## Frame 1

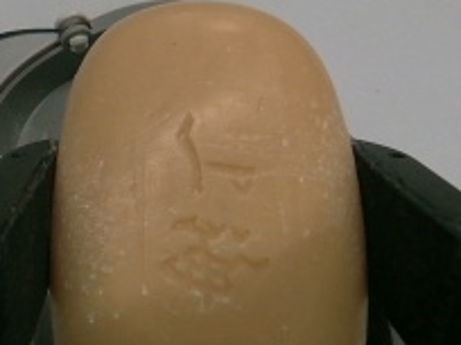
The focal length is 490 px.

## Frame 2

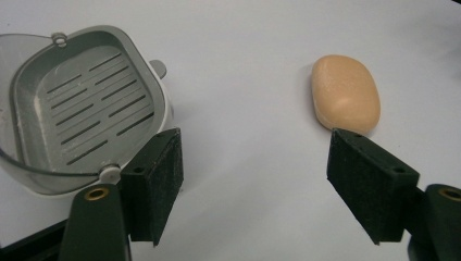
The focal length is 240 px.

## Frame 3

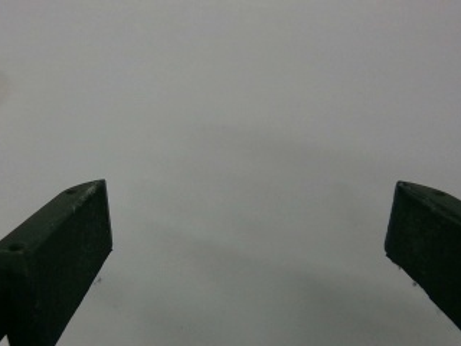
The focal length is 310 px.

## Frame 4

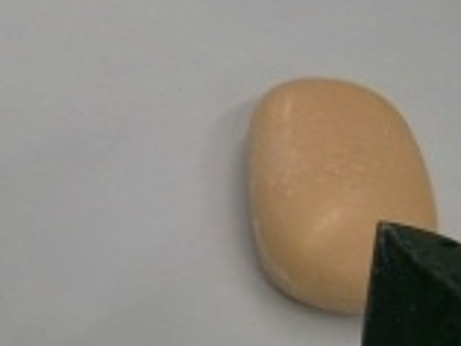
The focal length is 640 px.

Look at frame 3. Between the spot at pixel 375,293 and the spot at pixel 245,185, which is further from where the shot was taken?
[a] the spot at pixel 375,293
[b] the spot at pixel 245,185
[b]
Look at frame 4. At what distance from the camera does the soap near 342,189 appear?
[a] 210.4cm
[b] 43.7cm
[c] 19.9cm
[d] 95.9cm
[c]
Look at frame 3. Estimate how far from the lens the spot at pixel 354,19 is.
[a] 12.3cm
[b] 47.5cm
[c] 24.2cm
[c]
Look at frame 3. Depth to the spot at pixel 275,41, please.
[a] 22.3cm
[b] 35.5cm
[a]
